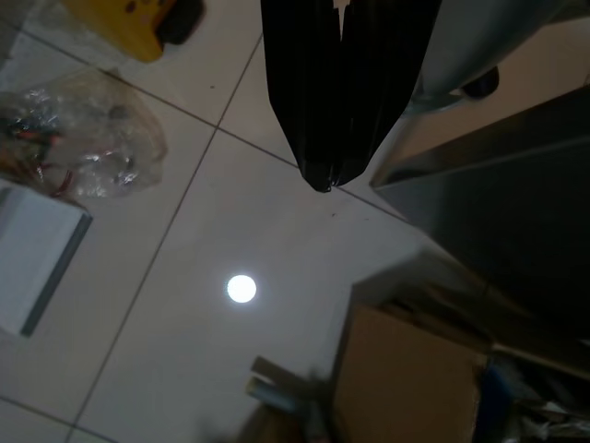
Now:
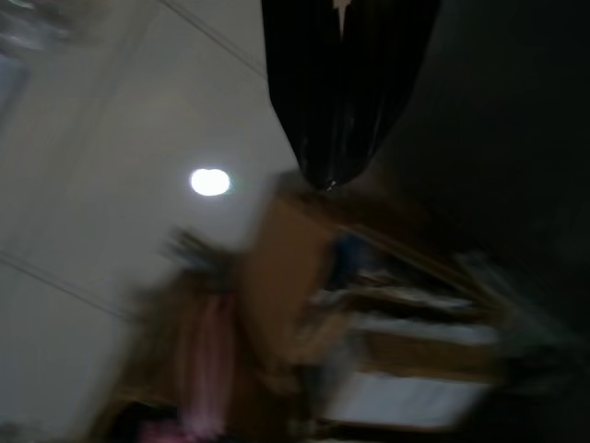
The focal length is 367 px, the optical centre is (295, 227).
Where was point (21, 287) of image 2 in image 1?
out of view
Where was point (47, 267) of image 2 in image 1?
out of view
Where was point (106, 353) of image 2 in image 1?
out of view
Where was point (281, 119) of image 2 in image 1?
on the gripper
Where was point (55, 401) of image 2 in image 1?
out of view
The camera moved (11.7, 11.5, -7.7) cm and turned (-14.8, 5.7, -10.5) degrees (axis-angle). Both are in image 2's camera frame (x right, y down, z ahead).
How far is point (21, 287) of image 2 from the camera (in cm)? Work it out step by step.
Same point in image 1: out of view, so can't triangulate
Depth ≈ 80.4 cm
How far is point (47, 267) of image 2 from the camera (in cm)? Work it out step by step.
Same point in image 1: out of view, so can't triangulate
Depth ≈ 80.2 cm
